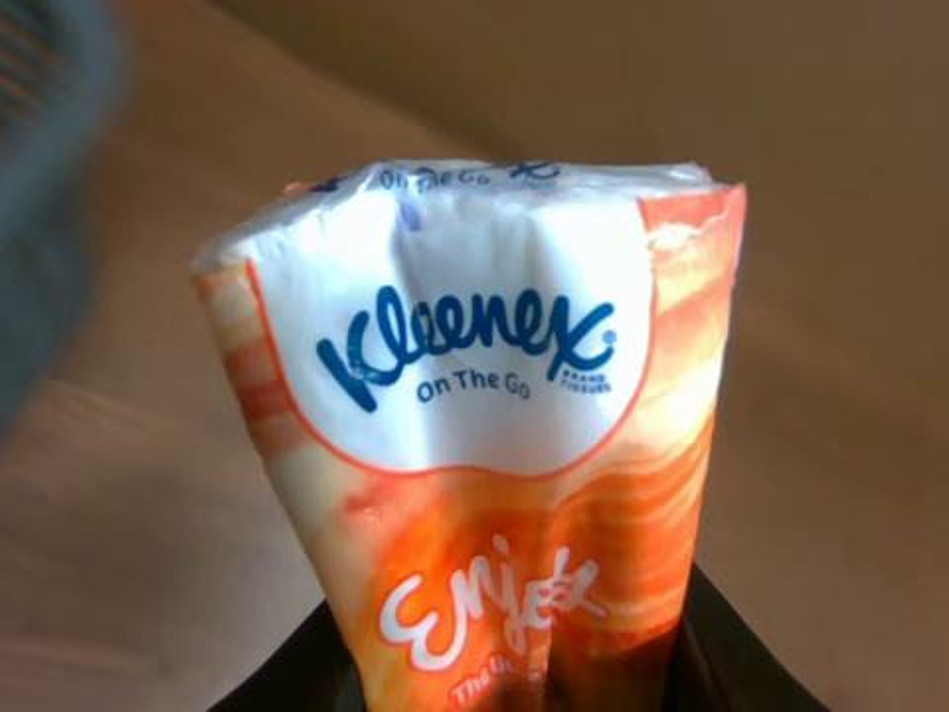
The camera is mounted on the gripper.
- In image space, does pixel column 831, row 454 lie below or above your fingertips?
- above
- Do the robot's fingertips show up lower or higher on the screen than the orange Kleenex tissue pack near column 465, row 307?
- lower
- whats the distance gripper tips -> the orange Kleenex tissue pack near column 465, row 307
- approx 53 mm
